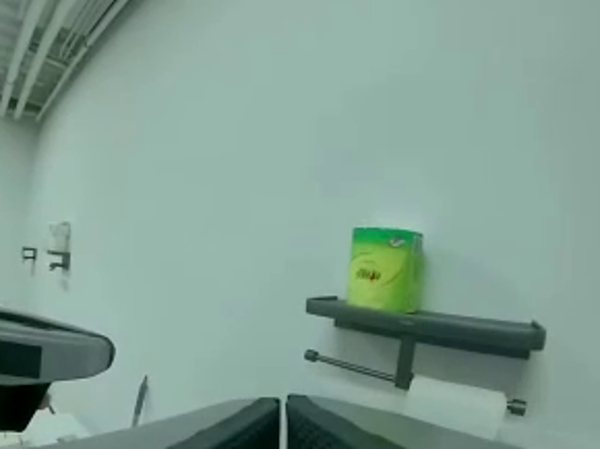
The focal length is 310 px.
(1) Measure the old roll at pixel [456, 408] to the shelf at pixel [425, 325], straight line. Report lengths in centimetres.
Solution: ~9.6 centimetres
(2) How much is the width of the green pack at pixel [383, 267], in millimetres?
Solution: ~94 millimetres
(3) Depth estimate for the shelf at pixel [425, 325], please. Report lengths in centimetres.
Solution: ~31.8 centimetres
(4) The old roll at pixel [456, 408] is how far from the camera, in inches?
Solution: ~11.1 inches
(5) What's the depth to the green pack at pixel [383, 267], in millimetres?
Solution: ~362 millimetres
